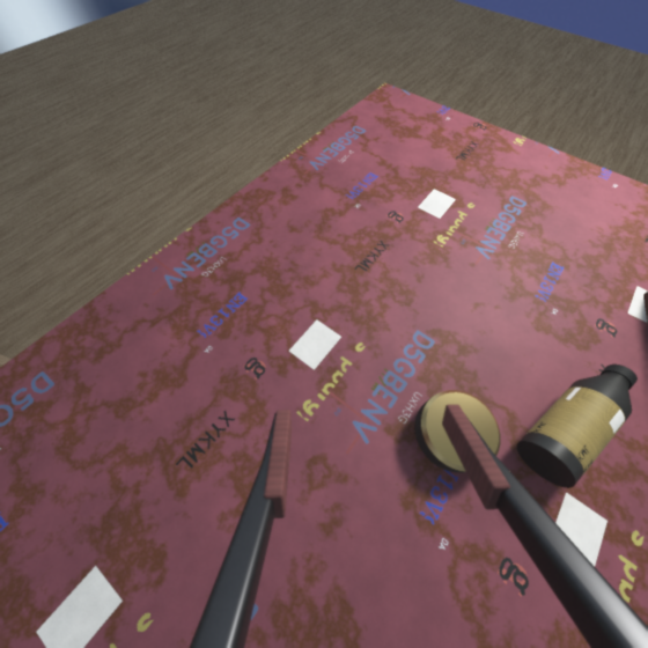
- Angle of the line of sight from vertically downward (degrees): 28
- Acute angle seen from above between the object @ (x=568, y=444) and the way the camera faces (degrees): 51
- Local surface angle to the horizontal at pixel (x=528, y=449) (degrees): 90
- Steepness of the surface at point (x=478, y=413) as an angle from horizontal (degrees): 0
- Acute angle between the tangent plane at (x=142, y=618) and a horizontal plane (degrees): 0
